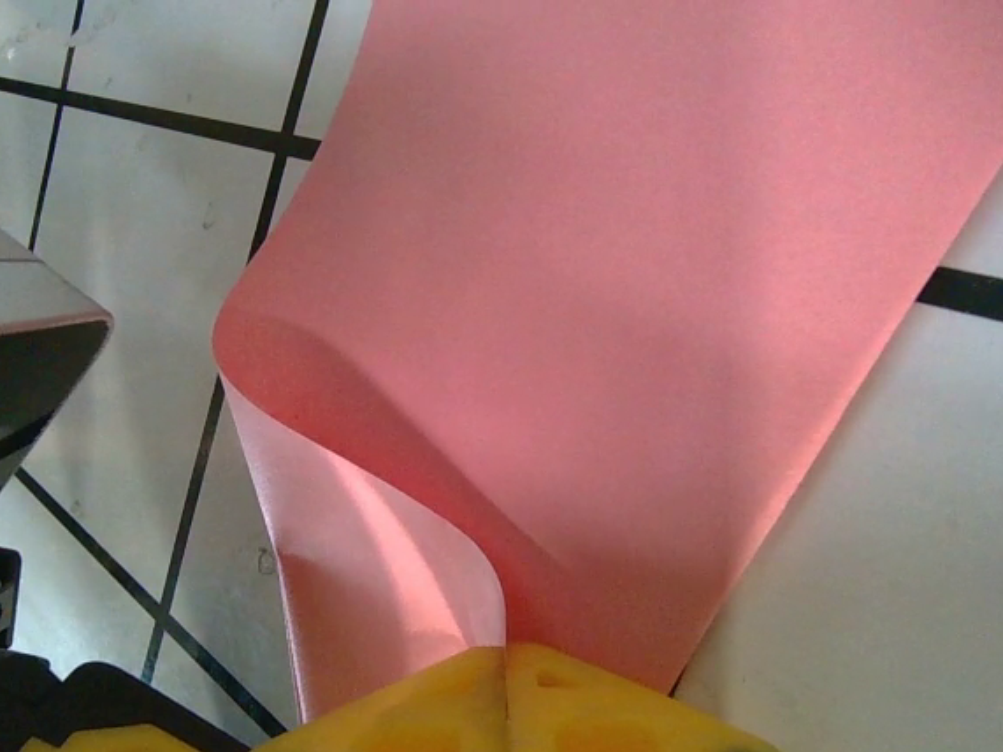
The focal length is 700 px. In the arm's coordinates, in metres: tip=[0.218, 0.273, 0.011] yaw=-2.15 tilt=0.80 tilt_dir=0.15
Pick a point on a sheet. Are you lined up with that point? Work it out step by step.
Sheet: pixel (633, 301)
Spot straight below the gripper: (518, 680)
Offset right in the picture: about 0.020 m
Offset up in the picture: about 0.050 m
Picture right, in the arm's axes = (cos(yaw), sin(yaw)) = (cos(-2.15), sin(-2.15)) = (-0.547, -0.837)
Picture up, in the arm's axes = (-sin(yaw), cos(yaw)) = (0.837, -0.547)
Move = offset right * picture right + offset up * picture up = 0.020 * (-0.547, -0.837) + 0.050 * (0.837, -0.547) = (0.031, -0.044) m
Target = tip + move = (0.218, 0.273) + (0.031, -0.044) = (0.249, 0.229) m
Distance to move = sqrt(0.031^2 + (-0.044)^2) = 0.054 m
Lined up (within 0.02 m)? 0.054 >= 0.02, so no
